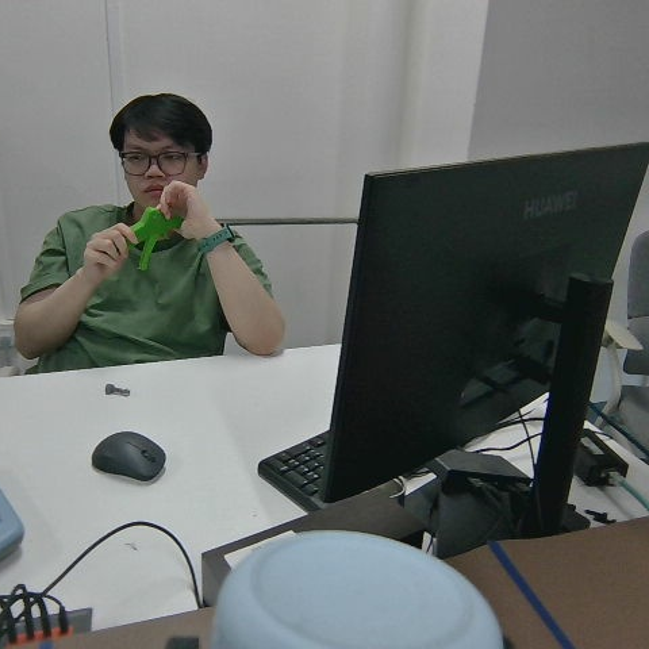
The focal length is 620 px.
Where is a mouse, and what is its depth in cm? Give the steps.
Location: (126, 453)
Edges: (97, 446), (164, 463)
Size in the image = √((164 - 97)² + (463 - 446)²) = 69 px
Real size ≈ 9.7 cm
Distance = focal length × real size / size in the image = 620 × 9.7 / 69 = 87.2 cm
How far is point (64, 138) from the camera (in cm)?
210.2
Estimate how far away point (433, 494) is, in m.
0.81
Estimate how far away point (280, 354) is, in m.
1.22
